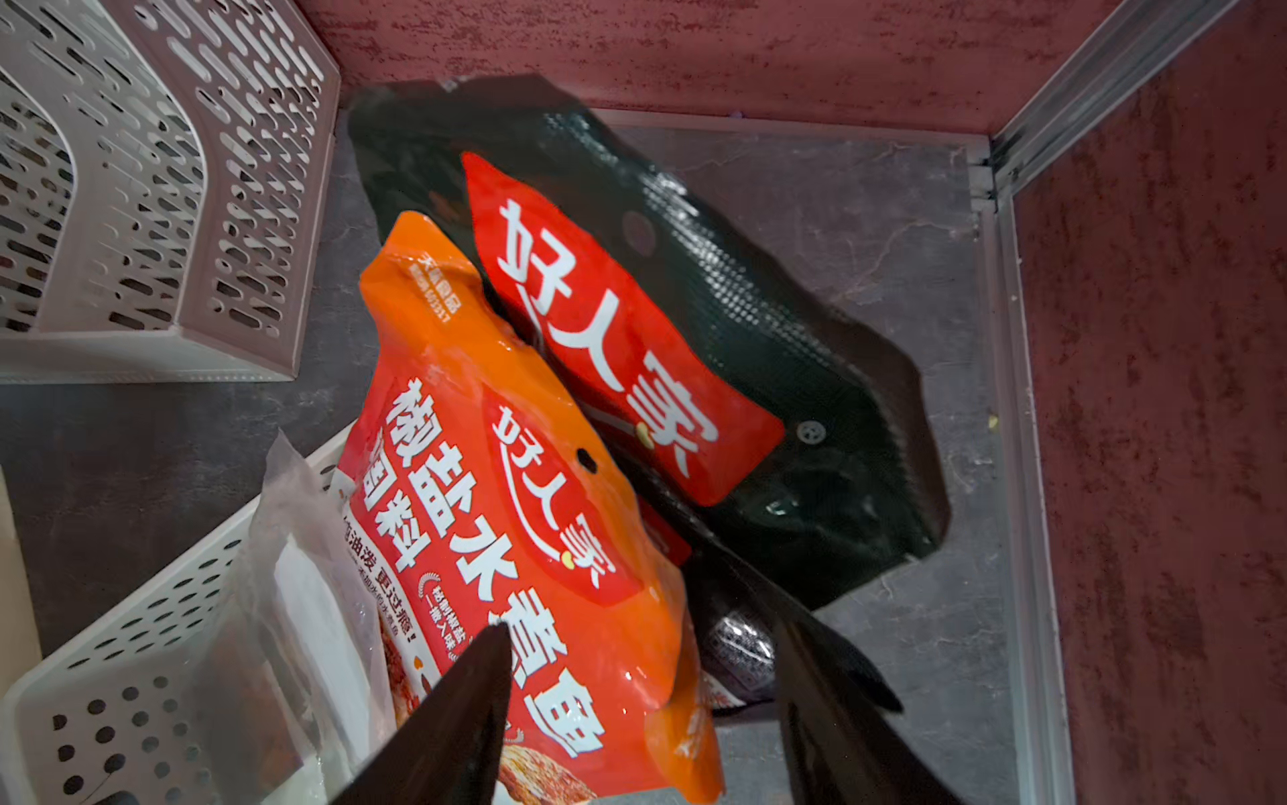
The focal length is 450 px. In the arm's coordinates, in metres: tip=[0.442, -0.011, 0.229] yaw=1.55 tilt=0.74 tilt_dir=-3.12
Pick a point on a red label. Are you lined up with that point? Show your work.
Red label: at (631, 347)
Spot straight below the gripper: (647, 569)
Error right in the picture ~ -0.002 m
Error up in the picture ~ 0.064 m
Picture right, in the arm's axes = (cos(yaw), sin(yaw)) = (cos(1.55), sin(1.55)) = (0.021, 1.000)
Picture up, in the arm's axes = (-sin(yaw), cos(yaw)) = (-1.000, 0.021)
Move = error right * picture right + error up * picture up = -0.002 * (0.021, 1.000) + 0.064 * (-1.000, 0.021) = (-0.064, -0.001) m
Goal = tip + move = (0.442, -0.011) + (-0.064, -0.001) = (0.378, -0.012) m
Length of the move = sqrt((-0.064)**2 + (-0.001)**2) = 0.064 m
Lined up (within 0.02 m)? 0.064 >= 0.02, so no
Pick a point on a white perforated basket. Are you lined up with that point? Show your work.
White perforated basket: at (105, 662)
Spot straight below the gripper: (647, 569)
Error right in the picture ~ -0.298 m
Error up in the picture ~ -0.046 m
Picture right, in the arm's axes = (cos(yaw), sin(yaw)) = (cos(1.55), sin(1.55)) = (0.021, 1.000)
Picture up, in the arm's axes = (-sin(yaw), cos(yaw)) = (-1.000, 0.021)
Move = error right * picture right + error up * picture up = -0.298 * (0.021, 1.000) + (-0.046) * (-1.000, 0.021) = (0.040, -0.299) m
Goal = tip + move = (0.442, -0.011) + (0.040, -0.299) = (0.482, -0.310) m
Length of the move = sqrt(0.040**2 + (-0.299)**2) = 0.302 m
Lined up (within 0.02 m)? 0.302 >= 0.02, so no
